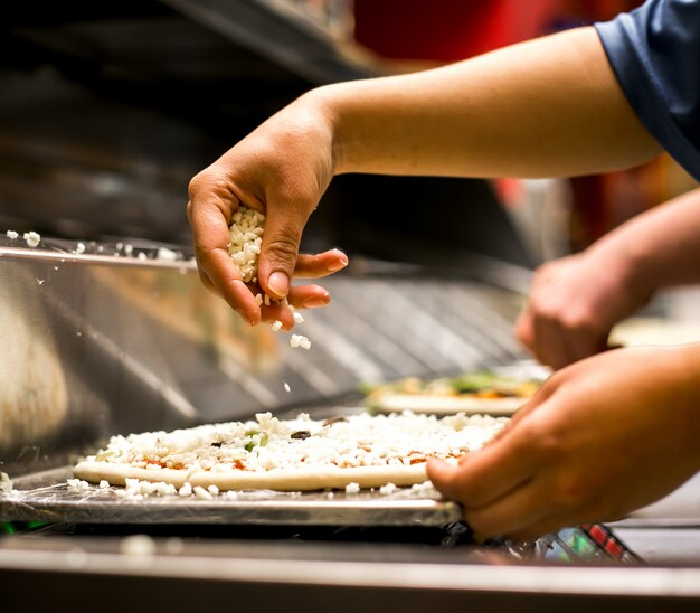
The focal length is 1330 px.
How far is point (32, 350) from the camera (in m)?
0.932
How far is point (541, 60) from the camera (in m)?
0.997
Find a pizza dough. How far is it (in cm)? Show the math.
Pixel: (292, 452)
Opposite edges: (74, 469), (503, 425)
Size in pixels = √((503 - 74)² + (469 - 425)²) = 431 px
Actual size ≈ 28.0 cm
Depth = focal length × actual size / size in pixels = 1330 × 28.0 / 431 = 86.4 cm
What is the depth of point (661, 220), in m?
1.231
